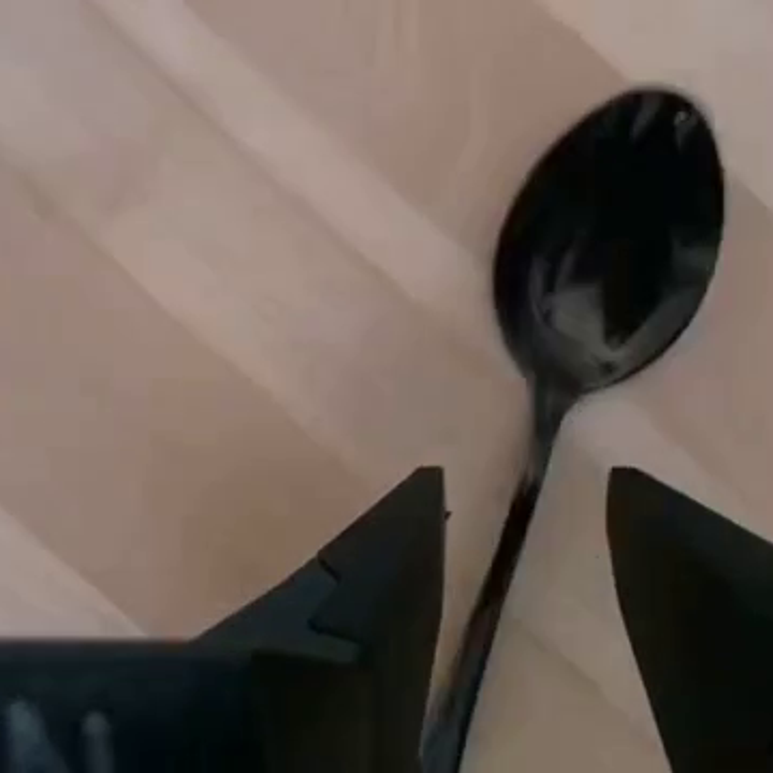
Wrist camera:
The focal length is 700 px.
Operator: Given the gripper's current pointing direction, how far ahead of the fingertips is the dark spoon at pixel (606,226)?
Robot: 2.6 centimeters
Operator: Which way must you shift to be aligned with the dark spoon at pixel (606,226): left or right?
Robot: right
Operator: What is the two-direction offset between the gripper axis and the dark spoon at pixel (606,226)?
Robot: right: 1.5 centimeters; up: 4.0 centimeters
